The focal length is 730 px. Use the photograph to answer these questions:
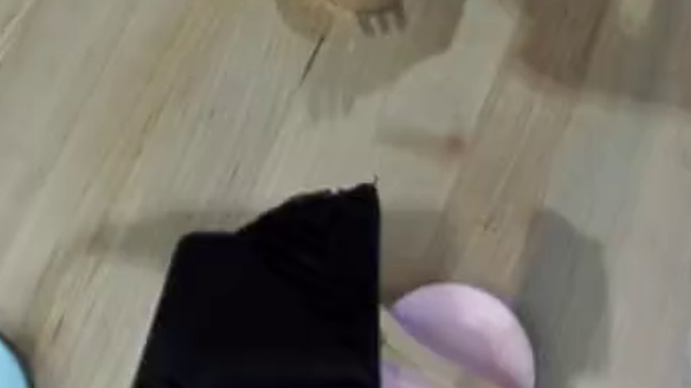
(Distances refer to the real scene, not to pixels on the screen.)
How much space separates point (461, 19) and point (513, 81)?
0.04 meters

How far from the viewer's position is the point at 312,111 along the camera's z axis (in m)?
0.37

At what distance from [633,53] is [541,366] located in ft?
0.56

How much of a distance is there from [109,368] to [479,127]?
20.9cm

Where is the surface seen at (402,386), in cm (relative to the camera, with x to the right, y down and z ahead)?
(2.7, 8.9, 34.2)

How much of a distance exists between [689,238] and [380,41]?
188 mm

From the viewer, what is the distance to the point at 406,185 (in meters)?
0.36

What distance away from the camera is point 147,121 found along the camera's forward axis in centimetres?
36.0

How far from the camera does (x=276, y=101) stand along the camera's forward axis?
0.37m

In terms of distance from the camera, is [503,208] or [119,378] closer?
[119,378]

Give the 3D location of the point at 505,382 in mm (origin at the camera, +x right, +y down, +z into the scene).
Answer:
(75, 88, 344)

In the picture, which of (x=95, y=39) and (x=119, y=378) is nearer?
(x=119, y=378)

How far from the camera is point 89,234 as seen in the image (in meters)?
0.35

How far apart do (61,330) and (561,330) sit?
0.23 metres

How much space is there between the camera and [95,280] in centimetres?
34.7

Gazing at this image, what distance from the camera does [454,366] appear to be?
13.39 inches

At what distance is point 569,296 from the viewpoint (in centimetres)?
35.9

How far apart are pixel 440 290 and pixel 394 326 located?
28 mm

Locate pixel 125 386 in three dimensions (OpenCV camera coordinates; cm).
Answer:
(-9.8, 8.6, 34.0)

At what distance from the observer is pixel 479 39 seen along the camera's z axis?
1.239 feet

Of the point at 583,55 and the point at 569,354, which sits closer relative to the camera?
the point at 569,354
